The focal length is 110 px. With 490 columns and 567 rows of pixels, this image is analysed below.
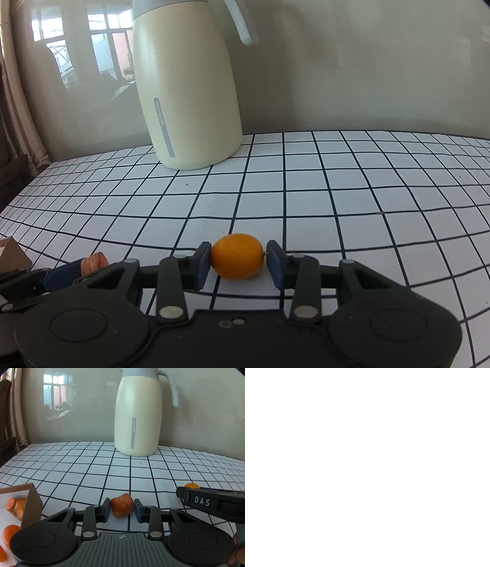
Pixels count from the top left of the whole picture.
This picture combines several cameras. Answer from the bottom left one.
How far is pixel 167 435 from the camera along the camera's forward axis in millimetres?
395

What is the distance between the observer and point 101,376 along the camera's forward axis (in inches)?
11.39

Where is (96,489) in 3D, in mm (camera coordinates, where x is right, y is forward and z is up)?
(-46, 199, -29)

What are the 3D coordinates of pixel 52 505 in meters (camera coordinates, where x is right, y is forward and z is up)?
(-0.116, 0.159, -0.053)

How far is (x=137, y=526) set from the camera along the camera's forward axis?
0.463 feet

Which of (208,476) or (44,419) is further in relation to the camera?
(44,419)

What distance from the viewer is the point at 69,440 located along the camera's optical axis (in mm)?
432

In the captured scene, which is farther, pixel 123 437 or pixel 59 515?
pixel 123 437

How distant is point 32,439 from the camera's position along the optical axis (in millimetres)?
431

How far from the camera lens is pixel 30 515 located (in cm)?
10.2

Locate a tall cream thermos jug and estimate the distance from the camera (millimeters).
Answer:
(137, 415), 242 millimeters

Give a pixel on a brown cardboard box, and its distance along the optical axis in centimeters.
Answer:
(31, 506), 11.1 centimeters

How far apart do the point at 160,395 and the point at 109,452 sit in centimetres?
21.4

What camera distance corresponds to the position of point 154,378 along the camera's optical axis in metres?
0.199

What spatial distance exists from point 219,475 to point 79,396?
0.543 metres

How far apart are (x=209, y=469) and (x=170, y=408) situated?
9.74 inches

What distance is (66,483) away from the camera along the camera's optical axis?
20.5 cm

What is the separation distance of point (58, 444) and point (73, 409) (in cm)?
14.7

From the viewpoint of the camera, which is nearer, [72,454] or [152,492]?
[152,492]
